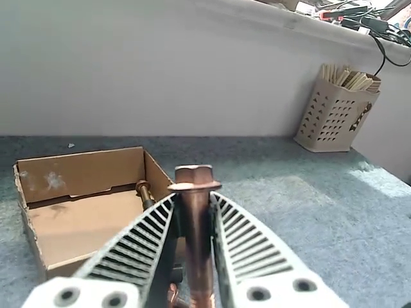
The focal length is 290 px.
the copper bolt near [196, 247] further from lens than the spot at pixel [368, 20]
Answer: No
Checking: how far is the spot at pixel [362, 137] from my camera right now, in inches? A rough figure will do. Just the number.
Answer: 33
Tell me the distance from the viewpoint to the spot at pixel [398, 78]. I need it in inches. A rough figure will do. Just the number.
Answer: 30
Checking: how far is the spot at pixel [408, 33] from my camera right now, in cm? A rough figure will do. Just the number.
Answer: 75
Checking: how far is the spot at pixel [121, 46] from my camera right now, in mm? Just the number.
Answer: 444
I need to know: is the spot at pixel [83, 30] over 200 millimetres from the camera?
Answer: Yes
